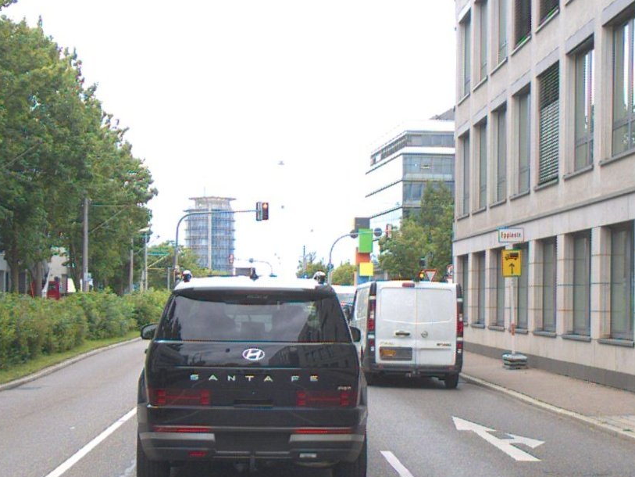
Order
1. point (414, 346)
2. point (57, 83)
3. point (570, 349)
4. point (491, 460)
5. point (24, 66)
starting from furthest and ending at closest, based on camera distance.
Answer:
point (57, 83) → point (24, 66) → point (570, 349) → point (414, 346) → point (491, 460)

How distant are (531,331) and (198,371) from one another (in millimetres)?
21008

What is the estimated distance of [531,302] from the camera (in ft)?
96.2

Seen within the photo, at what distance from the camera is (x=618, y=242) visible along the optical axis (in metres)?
23.6

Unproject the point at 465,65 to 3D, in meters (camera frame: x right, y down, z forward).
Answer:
(4.63, -5.16, 40.04)

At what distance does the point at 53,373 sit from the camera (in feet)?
93.0

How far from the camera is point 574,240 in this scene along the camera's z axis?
86.3ft

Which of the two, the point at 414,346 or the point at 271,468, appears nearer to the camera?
the point at 271,468

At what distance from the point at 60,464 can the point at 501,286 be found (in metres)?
23.5

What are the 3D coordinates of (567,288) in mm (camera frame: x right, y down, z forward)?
(5159, 992, 26243)

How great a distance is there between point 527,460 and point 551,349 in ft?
49.1

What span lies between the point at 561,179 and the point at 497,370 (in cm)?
437

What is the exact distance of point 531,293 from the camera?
29278mm

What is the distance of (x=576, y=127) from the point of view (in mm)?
26437

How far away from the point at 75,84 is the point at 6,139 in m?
7.65

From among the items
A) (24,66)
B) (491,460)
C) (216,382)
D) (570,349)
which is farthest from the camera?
(24,66)

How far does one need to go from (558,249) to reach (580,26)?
4465mm

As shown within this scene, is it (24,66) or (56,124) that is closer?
(24,66)

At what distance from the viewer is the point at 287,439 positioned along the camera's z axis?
924 cm

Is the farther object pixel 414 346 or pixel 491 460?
pixel 414 346

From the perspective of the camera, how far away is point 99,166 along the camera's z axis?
69277mm

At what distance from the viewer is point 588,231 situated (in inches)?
995

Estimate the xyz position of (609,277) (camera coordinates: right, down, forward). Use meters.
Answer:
(5.39, 0.71, 23.53)
